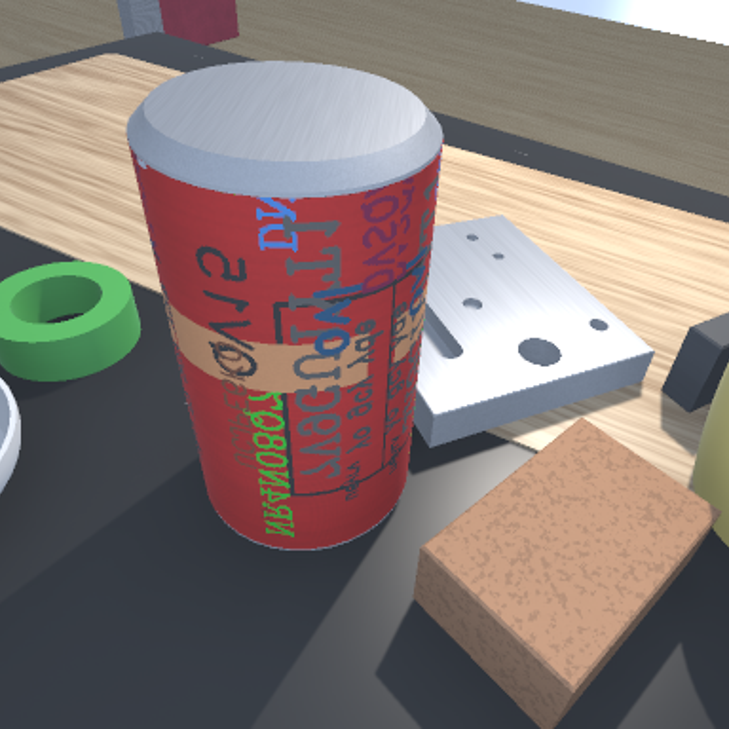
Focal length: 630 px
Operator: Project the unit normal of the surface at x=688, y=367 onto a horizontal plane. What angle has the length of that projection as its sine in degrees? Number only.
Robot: 90
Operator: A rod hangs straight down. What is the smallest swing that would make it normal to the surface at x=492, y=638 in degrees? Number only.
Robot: 90
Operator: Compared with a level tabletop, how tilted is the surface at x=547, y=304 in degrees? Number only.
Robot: 0
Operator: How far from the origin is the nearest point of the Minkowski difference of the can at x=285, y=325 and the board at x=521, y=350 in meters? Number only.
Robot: 0.009
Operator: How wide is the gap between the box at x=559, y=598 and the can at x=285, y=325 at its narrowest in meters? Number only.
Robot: 0.023
